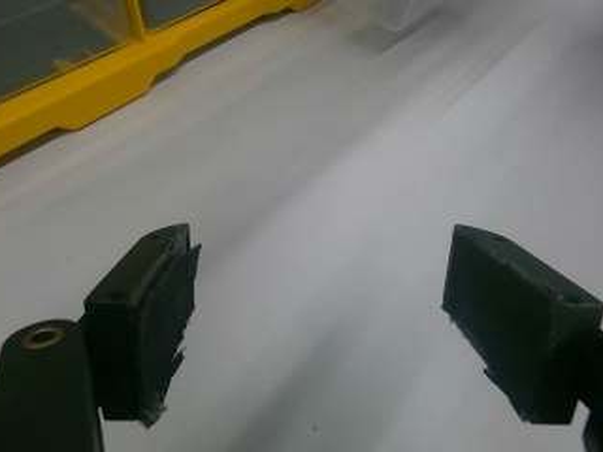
Checking: how far is pixel (421, 78) from my camera right now?
a. 5.5 inches b. 2.7 inches c. 11.1 inches d. 1.3 inches
-> c. 11.1 inches
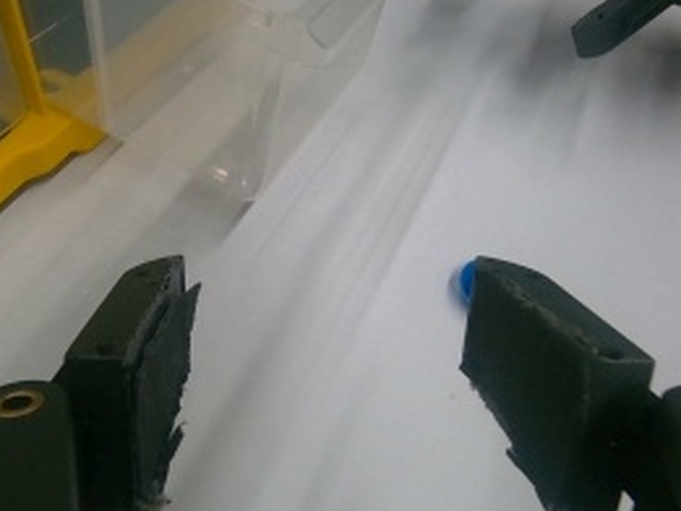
Checking: how far is pixel (215, 335) from my camera right now?
a. 11.5 inches b. 5.7 inches c. 16.3 inches d. 8.1 inches
-> d. 8.1 inches
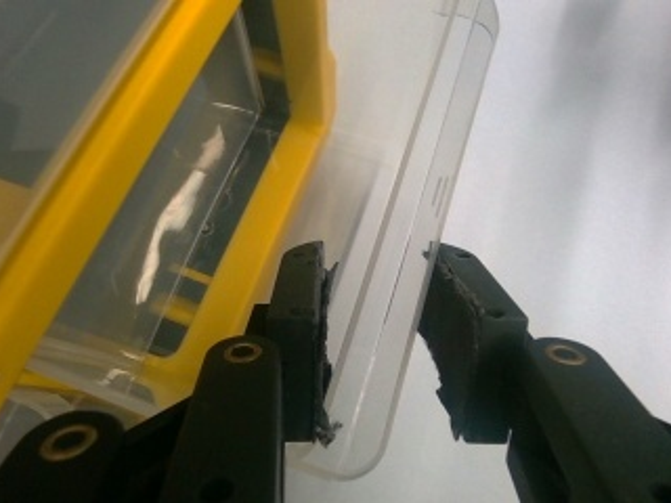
Checking: how far is pixel (332, 137) from my camera right now?
a. 8.9 inches b. 4.3 inches c. 18.1 inches
-> a. 8.9 inches
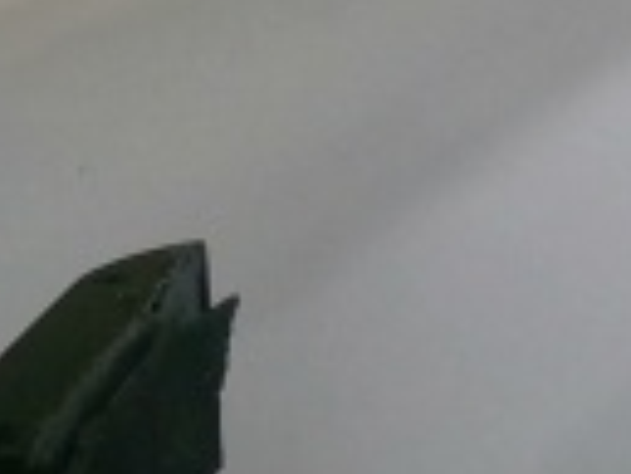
Checking: how far is pixel (227, 271) from my camera right now?
a. 7.8 inches b. 4.8 inches
-> a. 7.8 inches
